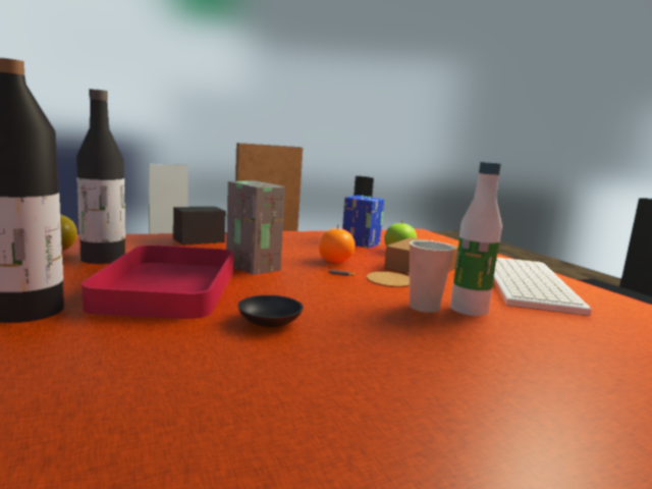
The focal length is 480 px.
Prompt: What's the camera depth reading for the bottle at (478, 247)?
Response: In this image, the depth of the bottle at (478, 247) is roughly 70.9 cm.

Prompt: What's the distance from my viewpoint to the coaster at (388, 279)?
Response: From the viewpoint of this photo, the coaster at (388, 279) is 87.4 cm away.

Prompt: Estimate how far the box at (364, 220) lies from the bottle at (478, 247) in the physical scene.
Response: In the real scene, the bottle at (478, 247) and the box at (364, 220) are separated by 44.4 cm, point to point.

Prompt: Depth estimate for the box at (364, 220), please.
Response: The camera is separated from the box at (364, 220) by 112.7 cm.

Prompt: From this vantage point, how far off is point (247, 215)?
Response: The camera is separated from point (247, 215) by 84.7 cm.

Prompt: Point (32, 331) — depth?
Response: The camera sees point (32, 331) at a depth of 56.4 cm.

